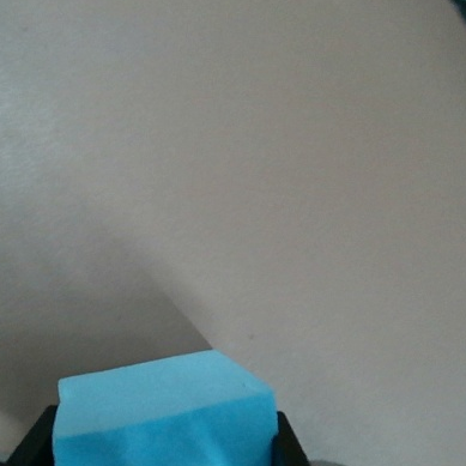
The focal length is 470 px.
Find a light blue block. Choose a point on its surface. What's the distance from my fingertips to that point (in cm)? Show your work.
Where the fingertips would meet: pixel (166, 443), depth ≈ 16.4 cm
Light blue block: pixel (163, 441), depth ≈ 12.3 cm
Forward = object depth − fingertip depth = 12.3 − 16.4 = -4.1 cm
Right of the fingertips ≈ 0.2 cm
Down from the fingertips ≈ -1.6 cm
Straight-line distance = √(forward² + right² + down²) = √((-4.1)² + 0.2² + (-1.6)²) = 4.4 cm
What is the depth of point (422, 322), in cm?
20.8
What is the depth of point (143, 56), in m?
0.177
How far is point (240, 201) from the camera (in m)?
0.187
